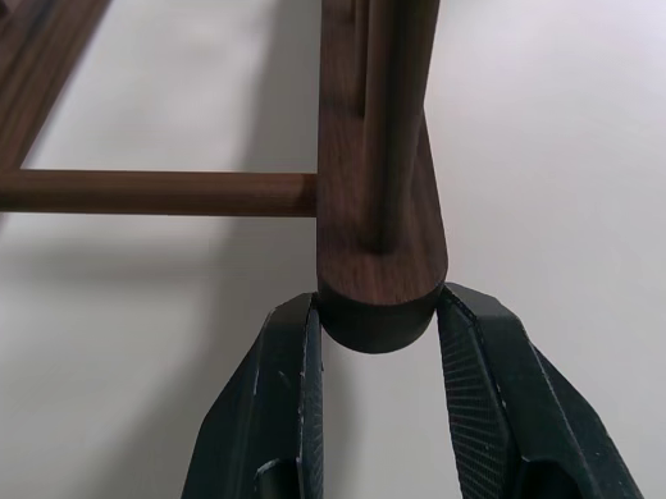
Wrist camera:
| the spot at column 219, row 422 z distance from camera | 6.6 centimeters |
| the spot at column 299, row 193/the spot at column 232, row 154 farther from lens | The spot at column 232, row 154 |
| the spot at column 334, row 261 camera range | 9.3 centimeters |
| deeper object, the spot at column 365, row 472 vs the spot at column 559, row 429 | The spot at column 365, row 472 |
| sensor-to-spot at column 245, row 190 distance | 11.9 centimeters |
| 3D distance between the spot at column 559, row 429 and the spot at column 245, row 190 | 8.3 centimeters |
